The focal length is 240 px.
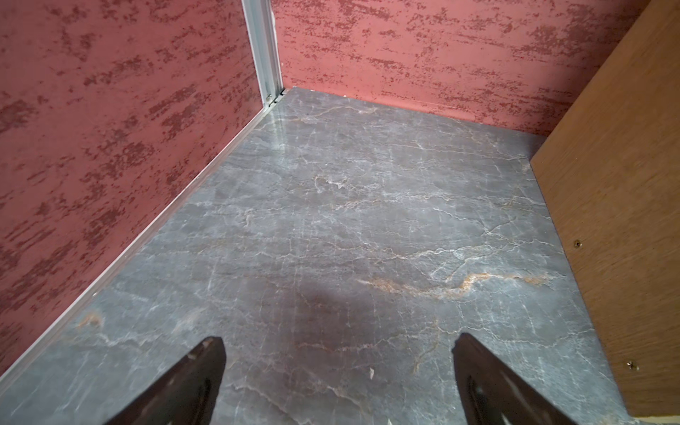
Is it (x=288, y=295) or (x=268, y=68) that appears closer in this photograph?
(x=288, y=295)

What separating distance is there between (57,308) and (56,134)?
157mm

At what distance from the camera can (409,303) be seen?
0.205 metres

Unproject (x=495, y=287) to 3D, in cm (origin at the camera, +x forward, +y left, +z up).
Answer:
(21.5, -14.3, -6.5)

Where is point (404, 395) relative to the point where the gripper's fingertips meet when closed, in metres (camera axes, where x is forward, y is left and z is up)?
(0.070, -0.046, -0.070)

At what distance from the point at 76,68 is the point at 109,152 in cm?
7.1

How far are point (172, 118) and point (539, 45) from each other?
490 millimetres

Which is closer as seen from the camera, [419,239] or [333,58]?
[419,239]

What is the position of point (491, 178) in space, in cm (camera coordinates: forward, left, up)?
(30.2, -19.5, 3.8)

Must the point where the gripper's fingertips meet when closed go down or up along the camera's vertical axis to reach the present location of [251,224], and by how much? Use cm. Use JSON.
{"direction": "up", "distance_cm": 3.7}

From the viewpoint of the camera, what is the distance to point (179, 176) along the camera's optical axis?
334mm

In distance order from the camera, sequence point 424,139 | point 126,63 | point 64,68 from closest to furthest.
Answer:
point 64,68 < point 126,63 < point 424,139

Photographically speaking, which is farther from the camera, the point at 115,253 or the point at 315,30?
the point at 315,30

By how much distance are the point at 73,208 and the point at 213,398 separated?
0.255 m

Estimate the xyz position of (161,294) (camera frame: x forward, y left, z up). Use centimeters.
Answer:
(20.6, 15.2, -6.8)

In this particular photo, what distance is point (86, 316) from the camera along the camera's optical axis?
0.633ft

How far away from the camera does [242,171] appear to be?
300mm

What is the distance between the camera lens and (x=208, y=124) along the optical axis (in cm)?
36.0

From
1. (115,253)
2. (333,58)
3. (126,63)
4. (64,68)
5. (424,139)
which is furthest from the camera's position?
(333,58)

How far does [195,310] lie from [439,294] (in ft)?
0.684

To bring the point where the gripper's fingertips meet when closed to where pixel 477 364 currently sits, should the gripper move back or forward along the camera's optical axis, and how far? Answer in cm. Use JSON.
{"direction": "back", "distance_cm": 1.7}

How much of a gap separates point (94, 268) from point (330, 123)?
1.089ft

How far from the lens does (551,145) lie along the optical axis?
0.938 feet

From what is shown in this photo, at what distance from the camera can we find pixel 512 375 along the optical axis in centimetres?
7.0

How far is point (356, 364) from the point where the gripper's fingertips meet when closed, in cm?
10.0

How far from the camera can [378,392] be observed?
0.547ft

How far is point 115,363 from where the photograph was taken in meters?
0.174
